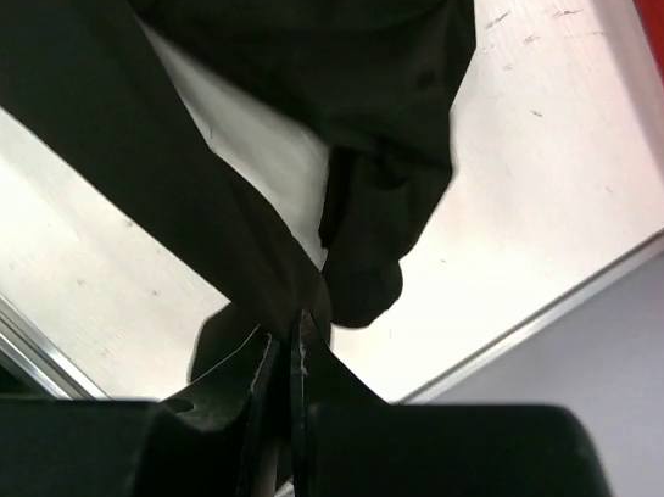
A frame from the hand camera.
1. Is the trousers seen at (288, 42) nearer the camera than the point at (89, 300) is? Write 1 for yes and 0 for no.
1
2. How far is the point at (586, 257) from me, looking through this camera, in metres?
About 0.349 m
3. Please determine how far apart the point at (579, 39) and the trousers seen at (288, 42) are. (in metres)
About 0.181 m
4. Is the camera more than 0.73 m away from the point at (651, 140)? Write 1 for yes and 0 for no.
0
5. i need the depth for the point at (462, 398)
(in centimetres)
About 37.8 cm
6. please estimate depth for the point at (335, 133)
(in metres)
About 0.295 m
